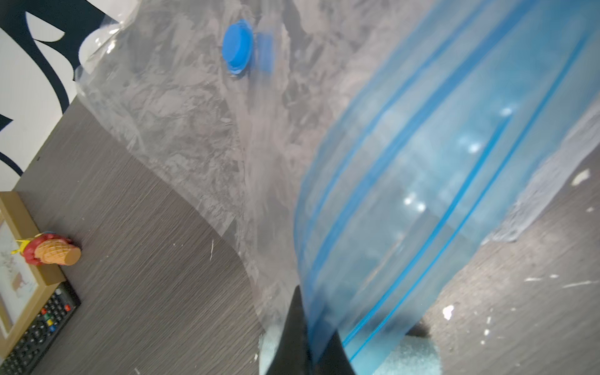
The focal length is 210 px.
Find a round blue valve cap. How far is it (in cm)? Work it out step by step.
Position in the image: (236, 51)
Opposite edges: (222, 44), (252, 48)
Size in pixels = sqrt((252 - 222)^2 + (48 - 44)^2) = 30 px
True size: about 3.4 cm
Depth = focal length * true size / size in pixels = 210 * 3.4 / 30 = 23.8 cm
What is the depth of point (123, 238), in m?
0.282
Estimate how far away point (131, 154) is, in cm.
28.6
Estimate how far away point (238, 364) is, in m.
0.223
